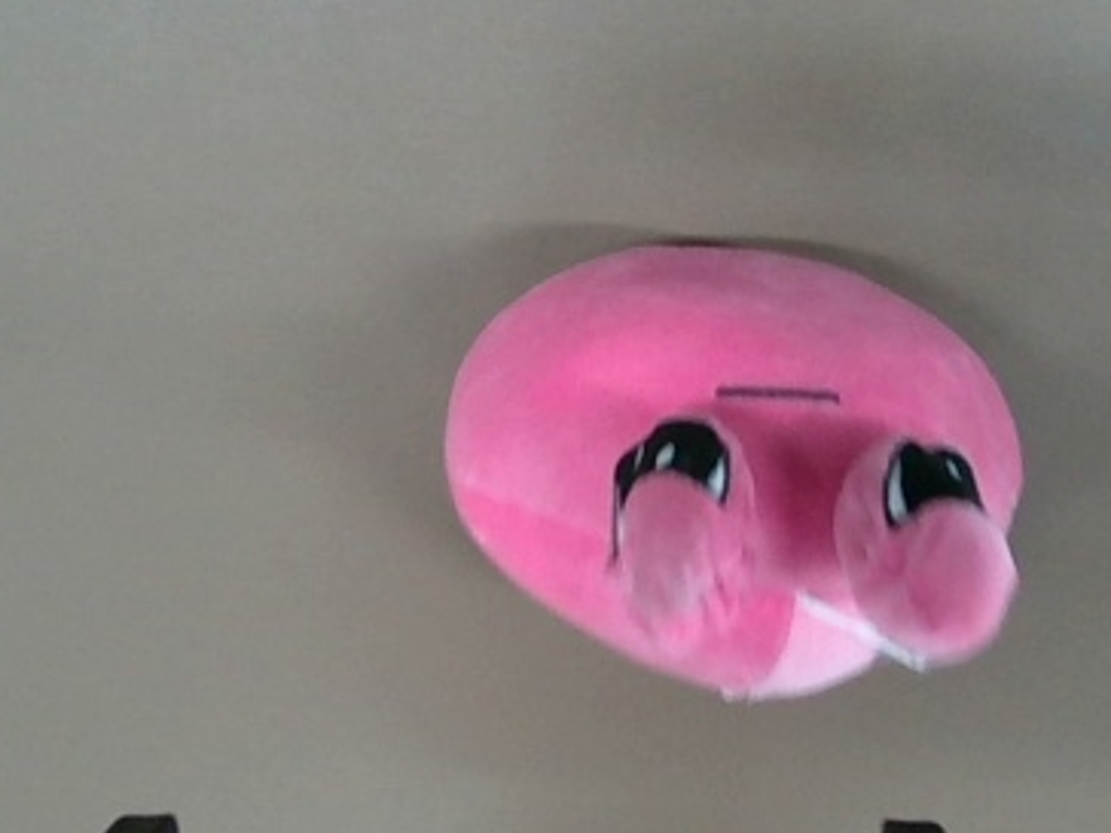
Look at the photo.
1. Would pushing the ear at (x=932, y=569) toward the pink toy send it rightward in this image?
no
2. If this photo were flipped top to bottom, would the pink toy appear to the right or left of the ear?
left
